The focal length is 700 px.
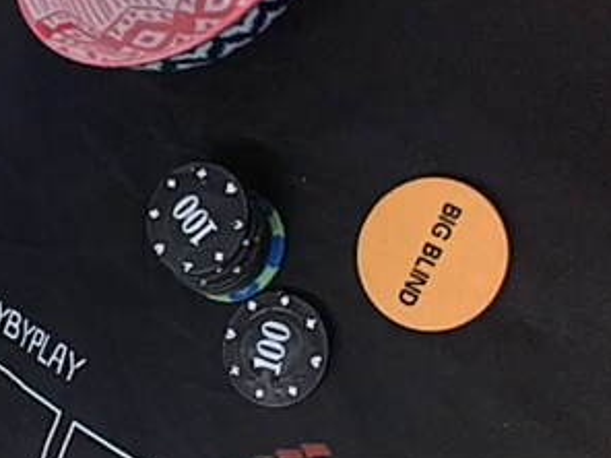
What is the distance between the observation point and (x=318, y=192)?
0.237m

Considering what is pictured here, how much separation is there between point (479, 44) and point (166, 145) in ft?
0.392

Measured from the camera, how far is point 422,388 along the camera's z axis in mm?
215

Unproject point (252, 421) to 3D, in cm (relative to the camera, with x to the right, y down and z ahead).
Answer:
(-1.7, 6.5, 23.1)

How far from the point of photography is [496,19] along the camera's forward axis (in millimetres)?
226

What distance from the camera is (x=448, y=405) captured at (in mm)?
212

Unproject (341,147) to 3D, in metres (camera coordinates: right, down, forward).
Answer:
(0.012, -0.027, 0.237)

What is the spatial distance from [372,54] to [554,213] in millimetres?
82

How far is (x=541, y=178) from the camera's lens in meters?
0.214

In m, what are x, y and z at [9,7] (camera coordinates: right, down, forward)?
(-0.137, -0.105, 0.298)

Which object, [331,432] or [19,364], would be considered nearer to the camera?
[331,432]

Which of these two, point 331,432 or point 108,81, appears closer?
point 331,432

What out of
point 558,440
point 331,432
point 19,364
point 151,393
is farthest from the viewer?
point 19,364

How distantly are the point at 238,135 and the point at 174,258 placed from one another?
0.051m

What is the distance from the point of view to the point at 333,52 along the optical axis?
24.3 cm

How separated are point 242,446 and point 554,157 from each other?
5.48 inches

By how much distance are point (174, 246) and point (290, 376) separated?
0.191 ft

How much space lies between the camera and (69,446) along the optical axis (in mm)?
252

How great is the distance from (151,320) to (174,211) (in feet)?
0.141

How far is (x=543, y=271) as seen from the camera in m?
0.210

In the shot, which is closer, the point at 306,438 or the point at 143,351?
the point at 306,438

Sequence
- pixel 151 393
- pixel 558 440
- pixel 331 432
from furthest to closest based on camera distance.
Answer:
pixel 151 393 → pixel 331 432 → pixel 558 440

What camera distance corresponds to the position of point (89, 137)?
0.271 meters
